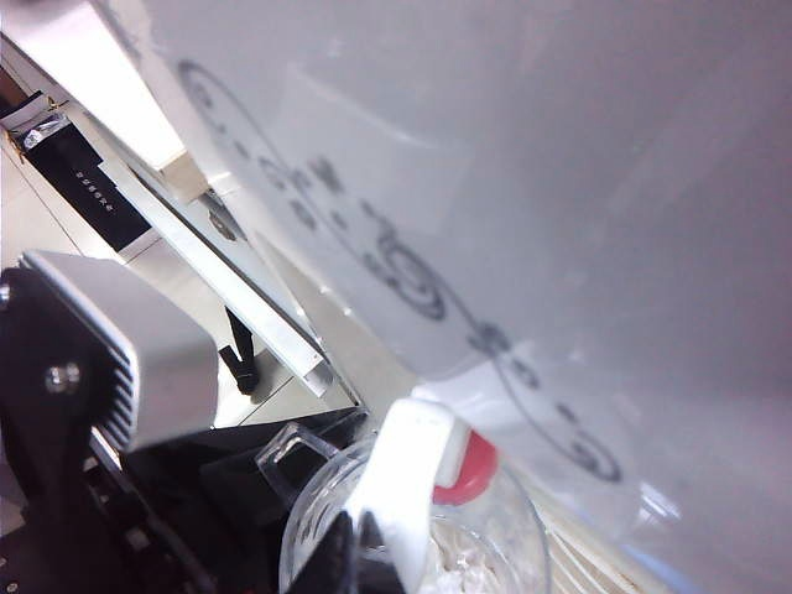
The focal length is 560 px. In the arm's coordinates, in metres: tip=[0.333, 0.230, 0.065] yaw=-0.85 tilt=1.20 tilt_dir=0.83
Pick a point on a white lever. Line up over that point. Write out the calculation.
White lever: at (402, 475)
Going straight down, the gripper lands at: (354, 518)
Gap right in the image ~ 0.008 m
Gap up in the image ~ 0.008 m
Image right, in the arm's axes = (cos(yaw), sin(yaw)) = (cos(-0.85), sin(-0.85)) = (0.660, -0.751)
Image up, in the arm's axes = (-sin(yaw), cos(yaw)) = (0.751, 0.660)
Move = gap right * image right + gap up * image up = 0.008 * (0.660, -0.751) + 0.008 * (0.751, 0.660) = (0.011, -0.001) m
New position = tip + move = (0.333, 0.230) + (0.011, -0.001) = (0.344, 0.229) m
Length of the move = sqrt(0.011**2 + (-0.001)**2) = 0.011 m
Lined up before moving (within 0.02 m)? 0.011 < 0.02, so yes
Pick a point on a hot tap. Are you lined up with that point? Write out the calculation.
Hot tap: at (469, 468)
Going straight down, the gripper lands at: (354, 518)
Gap right in the image ~ 0.016 m
Gap up in the image ~ 0.018 m
Image right, in the arm's axes = (cos(yaw), sin(yaw)) = (cos(-0.85), sin(-0.85)) = (0.660, -0.751)
Image up, in the arm's axes = (-sin(yaw), cos(yaw)) = (0.751, 0.660)
Move = gap right * image right + gap up * image up = 0.016 * (0.660, -0.751) + 0.018 * (0.751, 0.660) = (0.024, 0.000) m
New position = tip + move = (0.333, 0.230) + (0.024, 0.000) = (0.357, 0.230) m
Length of the move = sqrt(0.024**2 + 0.000**2) = 0.024 m
Lined up (within 0.02 m)? 0.024 >= 0.02, so no
